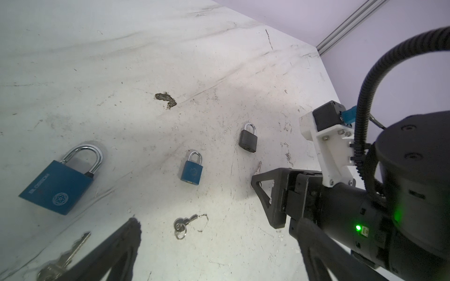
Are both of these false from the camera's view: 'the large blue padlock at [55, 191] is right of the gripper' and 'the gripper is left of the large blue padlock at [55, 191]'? Yes.
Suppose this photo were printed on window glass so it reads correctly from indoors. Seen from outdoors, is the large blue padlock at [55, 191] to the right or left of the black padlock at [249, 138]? Right.
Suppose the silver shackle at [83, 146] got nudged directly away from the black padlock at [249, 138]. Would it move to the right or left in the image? Left.
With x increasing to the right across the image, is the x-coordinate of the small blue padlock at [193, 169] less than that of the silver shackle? No.
